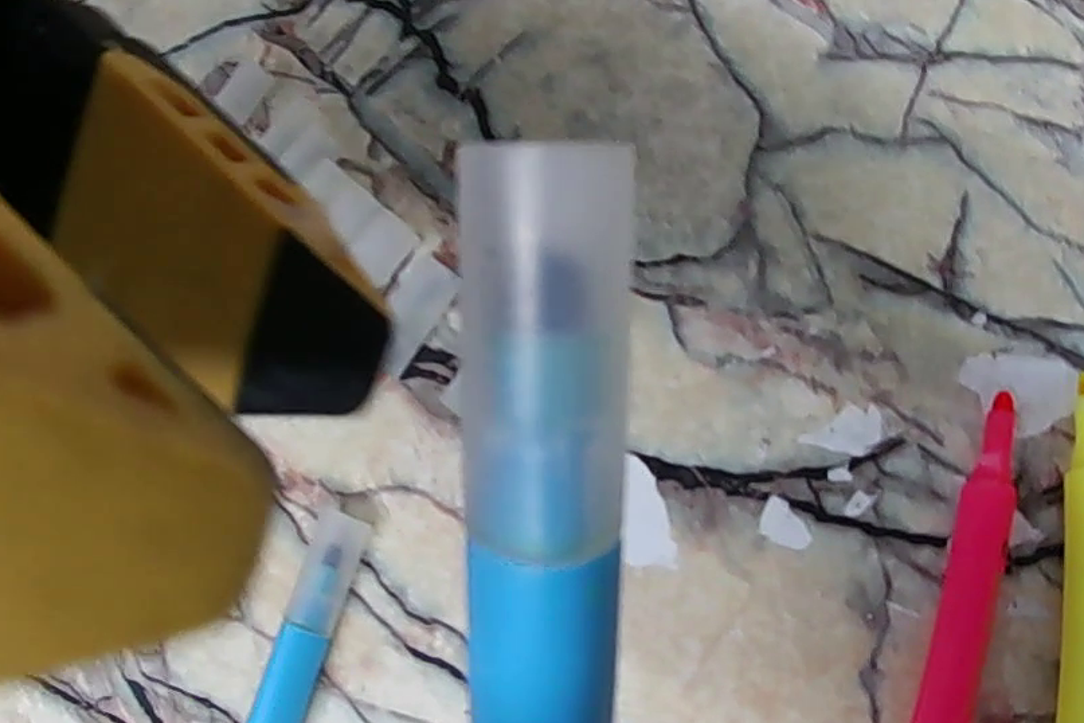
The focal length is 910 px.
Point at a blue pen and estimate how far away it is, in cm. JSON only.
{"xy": [340, 538], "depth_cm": 24.6}
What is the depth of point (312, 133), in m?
0.313
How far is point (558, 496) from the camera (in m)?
0.074
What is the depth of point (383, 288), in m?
0.281
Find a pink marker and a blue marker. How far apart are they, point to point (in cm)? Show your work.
Pink marker: pixel (943, 715), depth: about 18.0 cm
Blue marker: pixel (550, 213), depth: about 7.1 cm
Offset in the image plane: about 14.1 cm
Depth offset = 18.0 - 7.1 = 10.9 cm
Total distance = sqrt(offset in the image plane^2 + depth offset^2) = sqrt(14.1^2 + 10.9^2) = 17.8 cm
